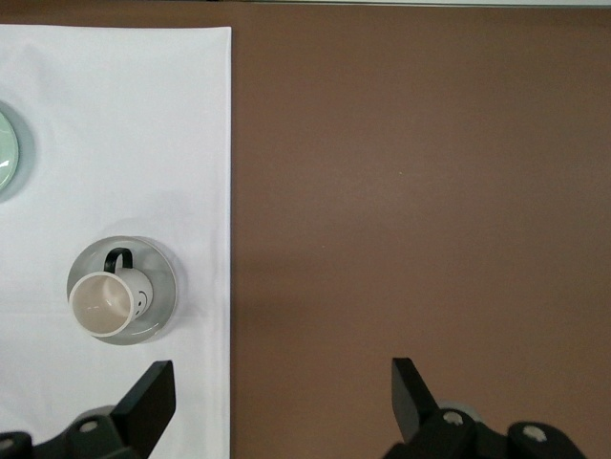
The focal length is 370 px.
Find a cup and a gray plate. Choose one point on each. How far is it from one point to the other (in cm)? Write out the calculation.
Cup: at (111, 296), depth ≈ 59.9 cm
Gray plate: at (149, 260), depth ≈ 62.0 cm
Difference across the image ≈ 7.9 cm
Depth difference = 62.0 − 59.9 = 2.1 cm
Total distance = √(difference across the image² + depth difference²) = √(7.9² + 2.1²) = 8.2 cm
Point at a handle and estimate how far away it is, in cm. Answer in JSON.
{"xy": [113, 255], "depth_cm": 56.4}
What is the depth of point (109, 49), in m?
0.610
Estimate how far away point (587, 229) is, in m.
0.614
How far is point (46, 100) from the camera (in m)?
0.615
